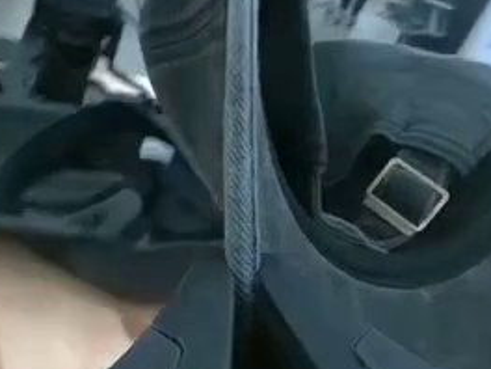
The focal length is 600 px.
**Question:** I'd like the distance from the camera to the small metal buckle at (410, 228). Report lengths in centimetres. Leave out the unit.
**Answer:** 16.6

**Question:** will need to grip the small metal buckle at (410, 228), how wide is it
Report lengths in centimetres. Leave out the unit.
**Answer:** 1.9

